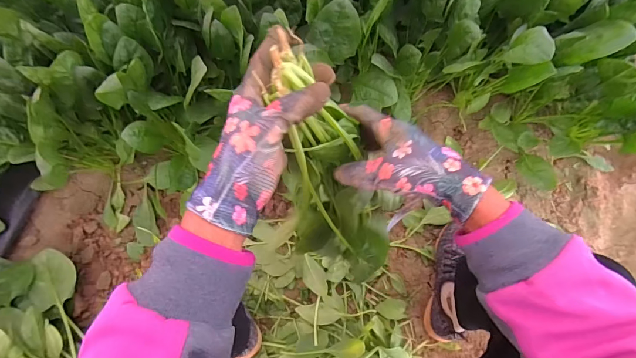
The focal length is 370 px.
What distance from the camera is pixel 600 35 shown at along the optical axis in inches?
24.46

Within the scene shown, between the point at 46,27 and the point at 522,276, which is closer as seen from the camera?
the point at 522,276

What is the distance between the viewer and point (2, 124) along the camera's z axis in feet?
2.009

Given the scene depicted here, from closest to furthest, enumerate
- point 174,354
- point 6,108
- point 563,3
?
1. point 174,354
2. point 6,108
3. point 563,3

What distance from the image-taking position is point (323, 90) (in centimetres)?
27.8

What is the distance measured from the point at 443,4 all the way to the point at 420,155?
18.77 inches

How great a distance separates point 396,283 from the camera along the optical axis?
780 millimetres

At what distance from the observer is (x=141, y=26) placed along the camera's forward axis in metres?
0.606

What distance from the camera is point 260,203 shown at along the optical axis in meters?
0.298

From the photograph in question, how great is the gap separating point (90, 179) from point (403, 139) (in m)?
0.781

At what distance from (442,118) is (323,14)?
42.1cm

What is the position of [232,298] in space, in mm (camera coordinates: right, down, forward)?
(-69, 96, 295)

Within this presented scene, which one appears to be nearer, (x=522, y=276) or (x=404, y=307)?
(x=522, y=276)

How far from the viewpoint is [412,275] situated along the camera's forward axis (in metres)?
0.784

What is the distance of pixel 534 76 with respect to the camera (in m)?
0.597

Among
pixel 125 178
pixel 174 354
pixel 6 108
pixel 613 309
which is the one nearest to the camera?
pixel 174 354

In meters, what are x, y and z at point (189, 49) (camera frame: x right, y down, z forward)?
(-0.248, -0.249, 0.706)

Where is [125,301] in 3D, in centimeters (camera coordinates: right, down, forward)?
(-13.2, 8.4, 25.2)

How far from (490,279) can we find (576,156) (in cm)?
75.2

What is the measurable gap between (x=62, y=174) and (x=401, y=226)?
64.2 cm

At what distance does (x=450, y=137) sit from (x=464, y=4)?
0.992 feet

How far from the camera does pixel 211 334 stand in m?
0.258

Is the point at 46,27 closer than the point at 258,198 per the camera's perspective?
No
